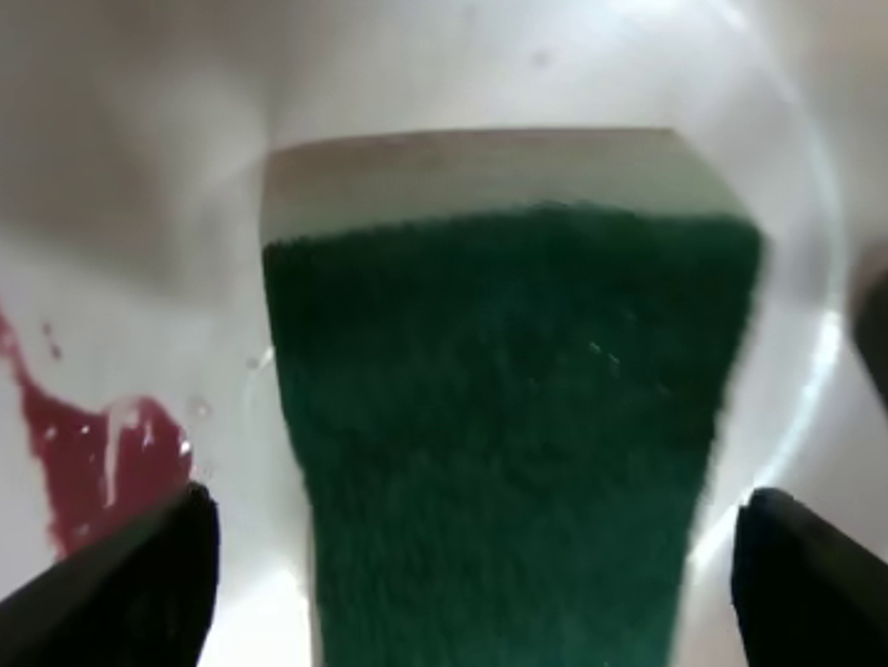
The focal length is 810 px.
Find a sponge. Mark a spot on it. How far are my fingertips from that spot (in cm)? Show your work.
Where the fingertips would meet: pixel (469, 524), depth ≈ 9.5 cm
Sponge: pixel (513, 387), depth ≈ 9.0 cm
Forward = object depth − fingertip depth = 9.0 − 9.5 = -0.5 cm
Right of the fingertips ≈ 0.5 cm
Down from the fingertips ≈ -1.7 cm
Straight-line distance = √(forward² + right² + down²) = √((-0.5)² + 0.5² + (-1.7)²) = 1.8 cm
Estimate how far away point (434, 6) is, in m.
0.100
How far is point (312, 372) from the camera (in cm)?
8.5
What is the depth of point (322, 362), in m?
0.085
